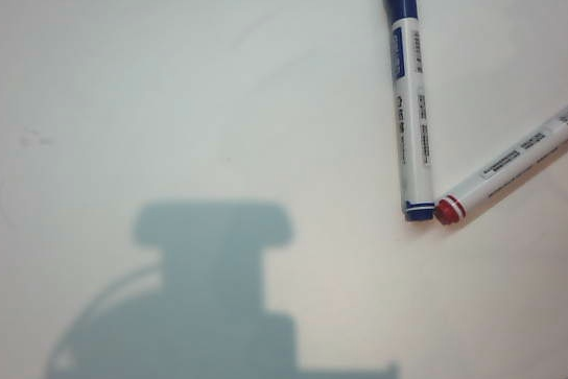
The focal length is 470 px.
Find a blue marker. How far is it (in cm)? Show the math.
Location: (417, 157)
Opposite edges: (395, 102), (425, 100)
Span in pixels = √((425 - 395)² + (102 - 100)²) = 30 px
Physical span ≈ 1.6 cm
Depth = focal length × physical span / span in pixels = 470 × 1.6 / 30 = 25.1 cm
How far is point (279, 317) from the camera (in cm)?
27.0
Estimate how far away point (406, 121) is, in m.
0.266
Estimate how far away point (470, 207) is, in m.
0.257
